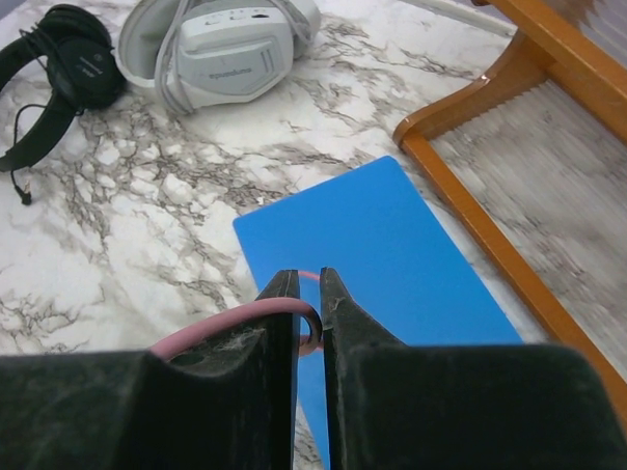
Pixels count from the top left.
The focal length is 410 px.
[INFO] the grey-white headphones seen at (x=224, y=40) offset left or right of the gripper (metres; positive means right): -0.080
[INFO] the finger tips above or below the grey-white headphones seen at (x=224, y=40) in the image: below
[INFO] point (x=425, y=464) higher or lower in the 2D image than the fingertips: lower
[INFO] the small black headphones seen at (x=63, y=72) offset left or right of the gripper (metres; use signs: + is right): -0.248
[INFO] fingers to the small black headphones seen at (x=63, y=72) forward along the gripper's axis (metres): 0.286
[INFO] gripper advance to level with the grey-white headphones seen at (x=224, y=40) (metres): 0.264
